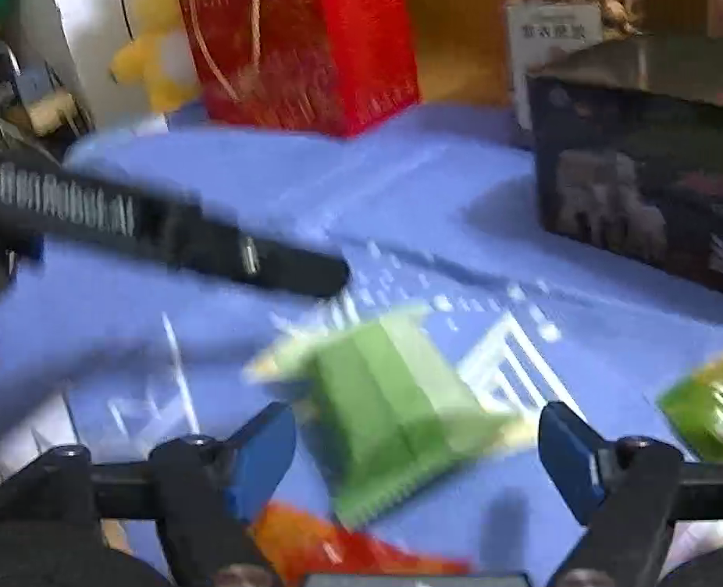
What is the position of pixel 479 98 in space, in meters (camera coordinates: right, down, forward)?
(0.099, -0.167, 0.471)

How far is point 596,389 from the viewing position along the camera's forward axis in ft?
0.611

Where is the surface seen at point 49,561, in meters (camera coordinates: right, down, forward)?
(-0.035, 0.030, 0.053)

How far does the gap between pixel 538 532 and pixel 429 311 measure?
115 mm

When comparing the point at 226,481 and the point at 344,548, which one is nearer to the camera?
the point at 226,481

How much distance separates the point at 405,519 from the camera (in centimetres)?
16.7

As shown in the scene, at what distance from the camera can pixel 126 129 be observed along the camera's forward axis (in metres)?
0.572

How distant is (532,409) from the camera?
0.188m

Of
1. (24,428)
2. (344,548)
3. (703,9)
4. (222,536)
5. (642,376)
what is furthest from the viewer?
(703,9)

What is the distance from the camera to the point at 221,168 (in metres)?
0.429

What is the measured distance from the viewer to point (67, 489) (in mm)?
78

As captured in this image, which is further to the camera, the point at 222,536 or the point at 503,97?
the point at 503,97

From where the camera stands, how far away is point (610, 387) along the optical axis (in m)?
0.185

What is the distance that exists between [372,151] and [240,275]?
0.273 m

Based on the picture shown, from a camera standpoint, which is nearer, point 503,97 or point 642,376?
point 642,376

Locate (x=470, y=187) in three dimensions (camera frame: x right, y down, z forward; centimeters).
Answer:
(6.3, -6.2, 33.2)

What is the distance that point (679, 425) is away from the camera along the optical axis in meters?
0.163

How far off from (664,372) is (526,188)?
16.8cm

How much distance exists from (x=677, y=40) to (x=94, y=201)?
302mm

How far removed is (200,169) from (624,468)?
0.407 m

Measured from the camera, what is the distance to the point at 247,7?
1.417ft

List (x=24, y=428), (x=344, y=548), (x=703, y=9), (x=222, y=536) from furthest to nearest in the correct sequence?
(x=703, y=9)
(x=24, y=428)
(x=344, y=548)
(x=222, y=536)

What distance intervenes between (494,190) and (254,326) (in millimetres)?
159
